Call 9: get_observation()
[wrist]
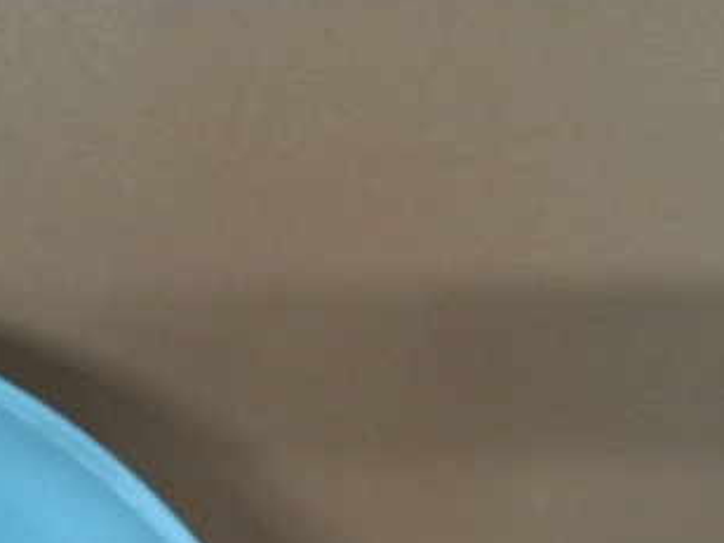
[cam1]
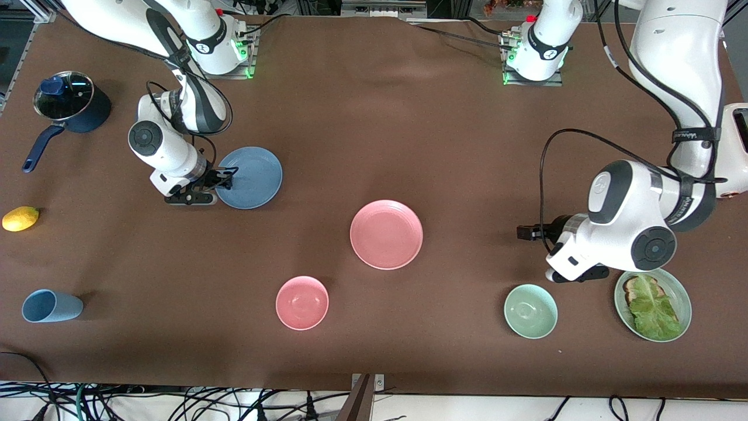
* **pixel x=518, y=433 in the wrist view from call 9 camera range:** 15.7 cm
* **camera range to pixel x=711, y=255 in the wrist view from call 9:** 15.6 cm
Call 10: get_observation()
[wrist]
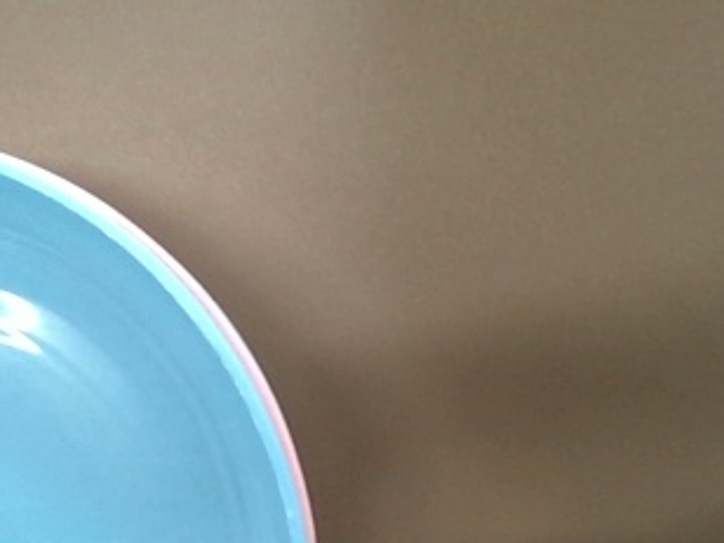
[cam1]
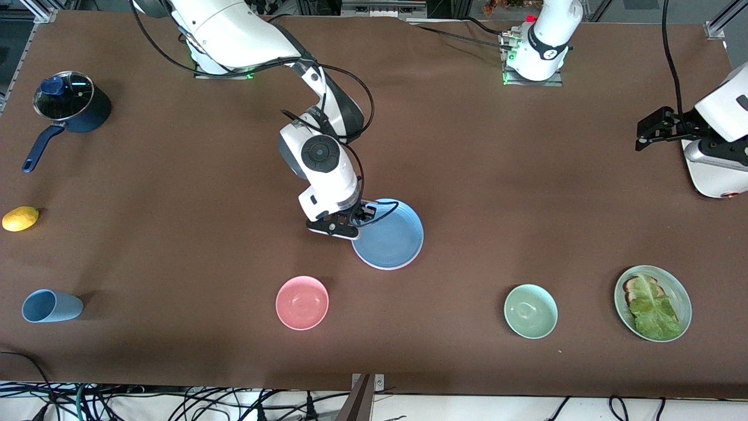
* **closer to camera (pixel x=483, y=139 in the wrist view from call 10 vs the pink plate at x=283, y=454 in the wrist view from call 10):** the pink plate at x=283, y=454 in the wrist view from call 10
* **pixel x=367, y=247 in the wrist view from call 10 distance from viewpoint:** 22.9 cm
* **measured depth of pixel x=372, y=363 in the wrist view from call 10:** 22.9 cm
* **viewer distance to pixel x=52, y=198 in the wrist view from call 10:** 20.0 cm
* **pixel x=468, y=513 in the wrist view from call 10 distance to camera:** 22.7 cm
